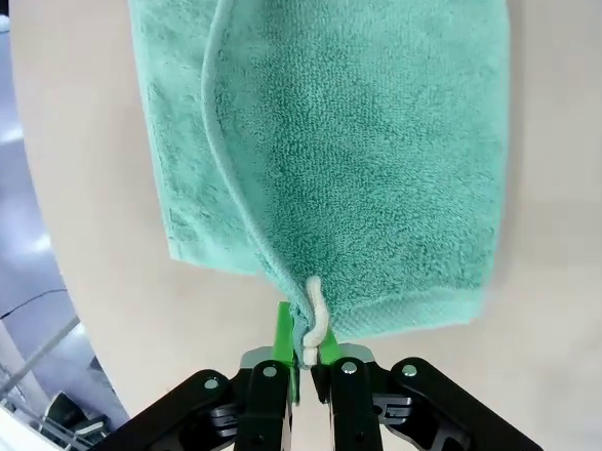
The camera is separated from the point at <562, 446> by 236 millimeters.
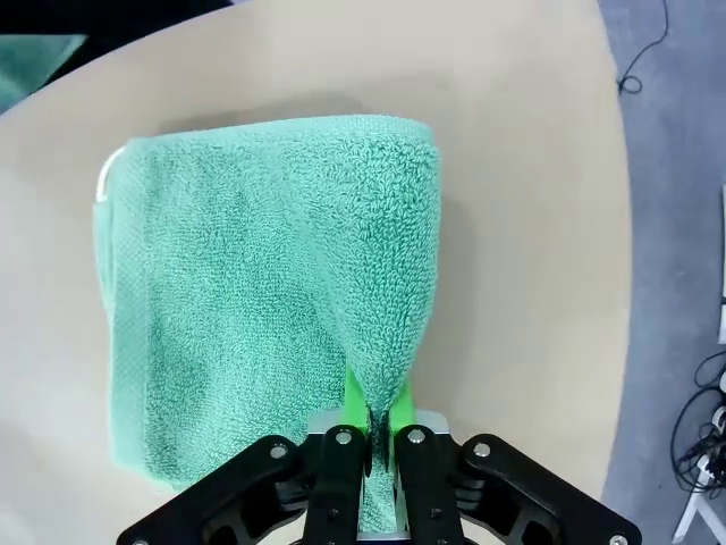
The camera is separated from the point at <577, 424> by 180 millimeters.
